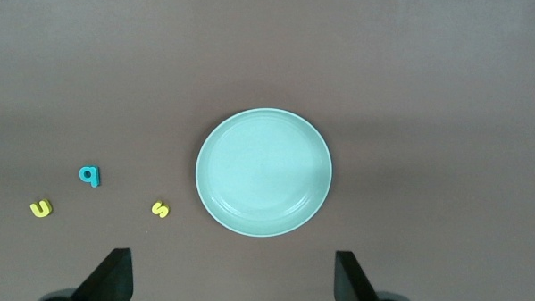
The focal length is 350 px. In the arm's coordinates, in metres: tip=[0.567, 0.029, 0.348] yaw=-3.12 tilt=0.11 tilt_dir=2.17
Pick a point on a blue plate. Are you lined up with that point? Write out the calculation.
Blue plate: at (263, 167)
Going straight down, the gripper lands at: (235, 125)
Offset right in the image ≈ 0.042 m
Offset up in the image ≈ -0.067 m
Image right, in the arm's axes = (cos(yaw), sin(yaw)) = (cos(-3.12), sin(-3.12)) = (-1.000, -0.022)
Image up, in the arm's axes = (-sin(yaw), cos(yaw)) = (0.022, -1.000)
Move = offset right · image right + offset up · image up = 0.042 · (-1.000, -0.022) + (-0.067) · (0.022, -1.000) = (-0.043, 0.066) m
New position = tip + move = (0.567, 0.029) + (-0.043, 0.066) = (0.524, 0.095) m
Length of the move = √((-0.043)² + 0.066²) = 0.079 m
Lined up (within 0.02 m)? 0.079 ≥ 0.02, so no
